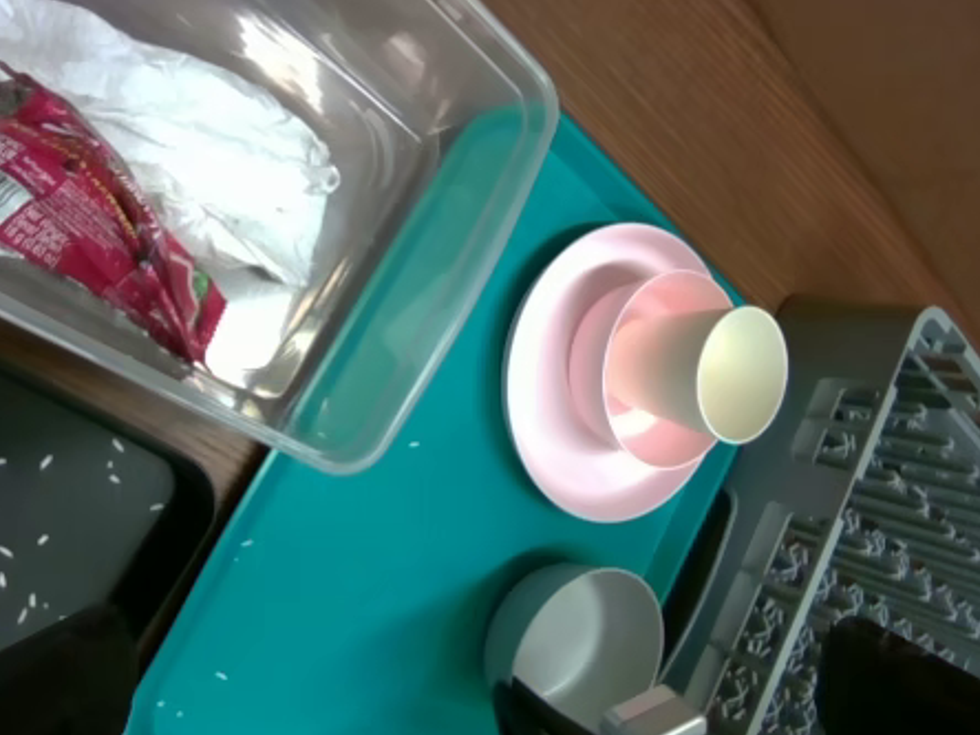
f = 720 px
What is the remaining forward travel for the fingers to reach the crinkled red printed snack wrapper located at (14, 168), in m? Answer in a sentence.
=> The crinkled red printed snack wrapper located at (14, 168) lies ahead of the gripper tips, along the gripper axis, by 0.179 meters.
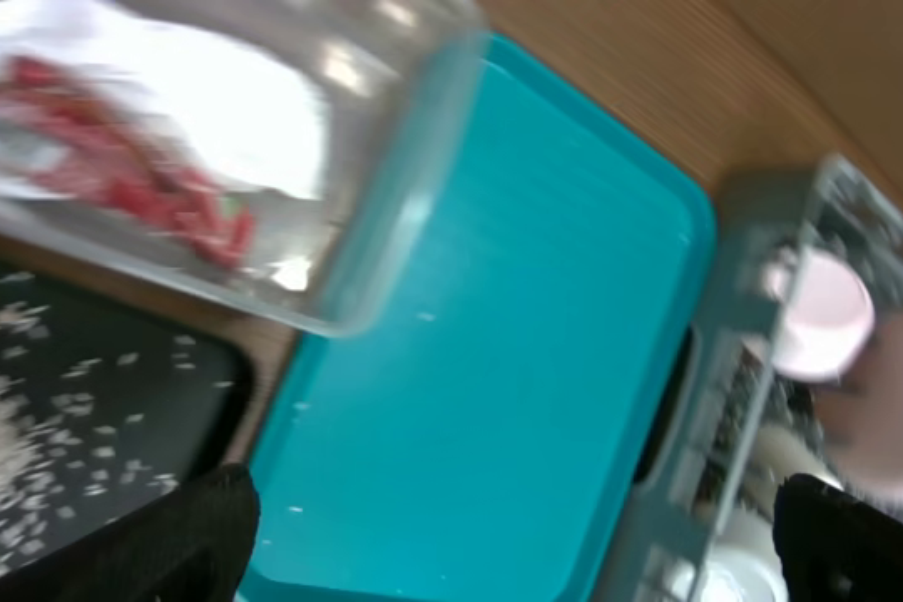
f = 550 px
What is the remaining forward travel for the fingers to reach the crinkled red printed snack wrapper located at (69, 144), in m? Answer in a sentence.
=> The crinkled red printed snack wrapper located at (69, 144) lies ahead of the gripper tips, along the gripper axis, by 0.176 meters.
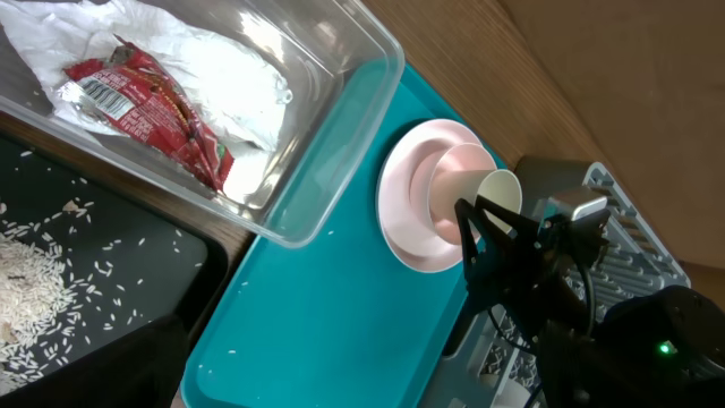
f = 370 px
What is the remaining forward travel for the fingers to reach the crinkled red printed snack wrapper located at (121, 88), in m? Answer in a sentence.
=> The crinkled red printed snack wrapper located at (121, 88) lies ahead of the gripper tips, along the gripper axis, by 0.179 meters.
